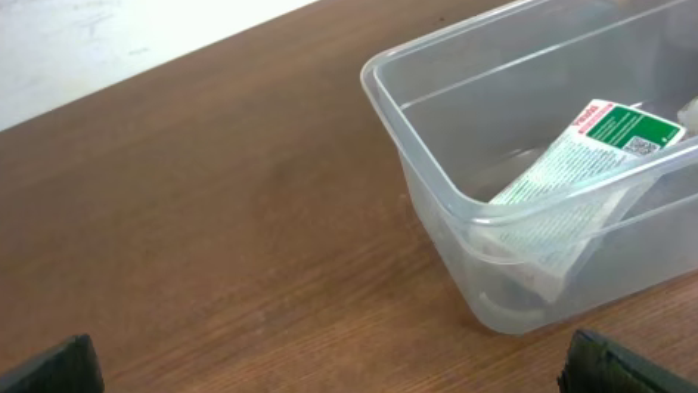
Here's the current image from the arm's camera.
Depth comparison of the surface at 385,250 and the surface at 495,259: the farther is the surface at 385,250.
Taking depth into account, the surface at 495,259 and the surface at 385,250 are eleven centimetres apart.
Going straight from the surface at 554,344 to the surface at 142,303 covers twenty-four centimetres.
